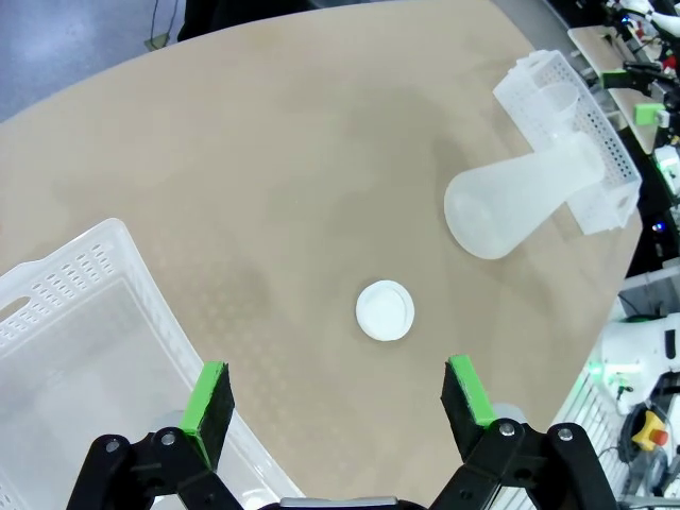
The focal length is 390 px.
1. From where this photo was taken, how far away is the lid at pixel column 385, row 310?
33.7 cm
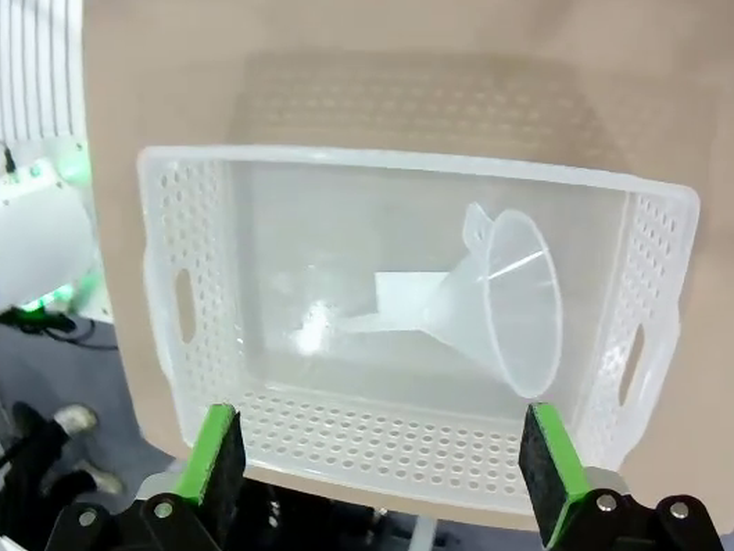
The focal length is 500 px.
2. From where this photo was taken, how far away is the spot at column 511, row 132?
27.4 cm
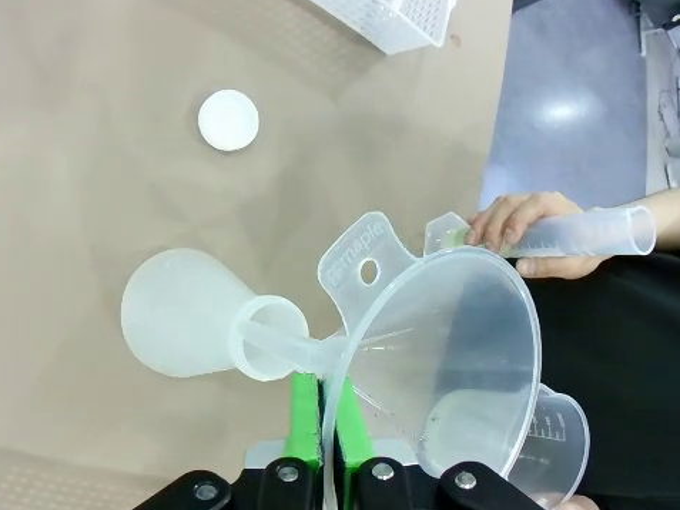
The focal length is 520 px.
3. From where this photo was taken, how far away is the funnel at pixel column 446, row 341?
18.9 cm
